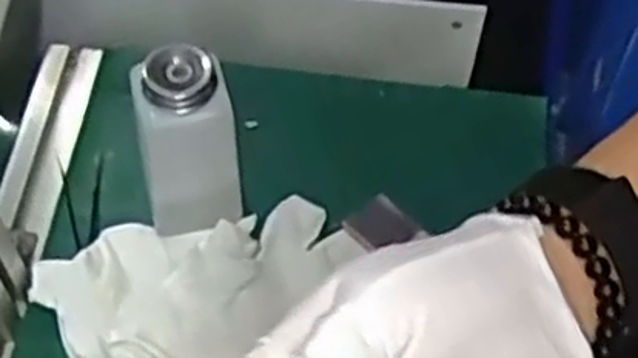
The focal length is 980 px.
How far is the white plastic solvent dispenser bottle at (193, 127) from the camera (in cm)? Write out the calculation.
Edge pixels: (170, 44), (204, 229)
True size ≈ 10.5 cm
Size in pixels = √((204 - 170)² + (229 - 44)²) = 188 px
Depth = focal length × true size / size in pixels = 980 × 10.5 / 188 = 54.7 cm
